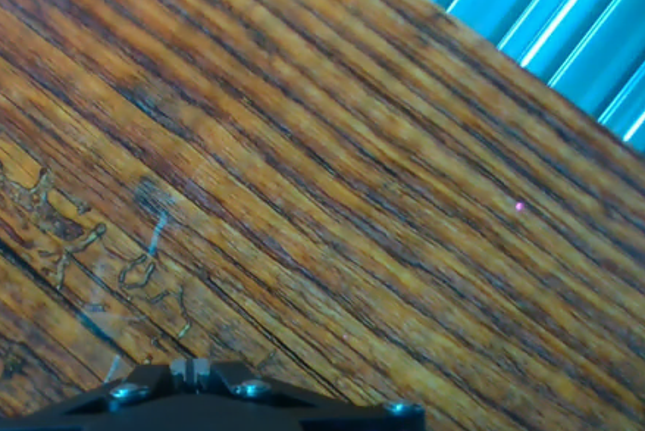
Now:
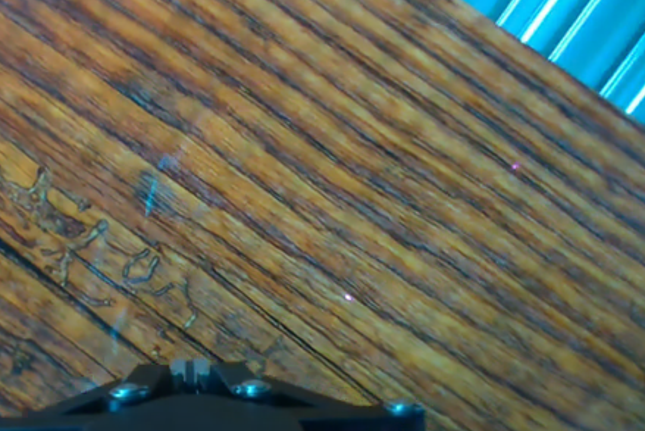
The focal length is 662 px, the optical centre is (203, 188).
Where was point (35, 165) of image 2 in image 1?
[38, 166]
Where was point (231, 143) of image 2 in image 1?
[232, 152]
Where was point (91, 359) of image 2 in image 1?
[83, 365]
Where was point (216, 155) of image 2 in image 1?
[217, 164]
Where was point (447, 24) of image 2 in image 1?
[448, 45]
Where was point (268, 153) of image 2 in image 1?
[268, 164]
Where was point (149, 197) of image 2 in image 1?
[148, 203]
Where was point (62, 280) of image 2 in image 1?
[58, 282]
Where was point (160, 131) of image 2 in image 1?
[162, 138]
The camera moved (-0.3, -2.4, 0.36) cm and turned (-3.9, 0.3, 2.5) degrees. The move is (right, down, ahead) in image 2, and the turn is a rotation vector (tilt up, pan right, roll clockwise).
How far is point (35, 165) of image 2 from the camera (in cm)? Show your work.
In image 1: (38, 166)
Lens distortion: small
With the camera's turn undone = (38, 166) rotated by (3.9, -0.3, -2.5) degrees = (32, 128)
Parallax in y = 128 − 165 = -37 px
Pixels from centre = 128 − 188 = -60 px
Depth = (focal length × move down − pixels from centre × move ahead) ÷ parallax = (662 × (-2.4) − (-60) × 0.36) ÷ (-37) = (-1588.8 − (-21.6)) ÷ (-37) = -1567.2 ÷ (-37) = 42.4 cm
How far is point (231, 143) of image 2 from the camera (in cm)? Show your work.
In image 1: (232, 152)
Lens distortion: small
With the camera's turn undone = (232, 152) rotated by (3.9, -0.3, -2.5) degrees = (226, 105)
Parallax in y = 105 − 143 = -38 px
Pixels from centre = 105 − 188 = -83 px
Depth = (focal length × move down − pixels from centre × move ahead) ÷ parallax = (662 × (-2.4) − (-83) × 0.36) ÷ (-38) = (-1588.8 − (-29.88)) ÷ (-38) = -1558.92 ÷ (-38) = 41.0 cm
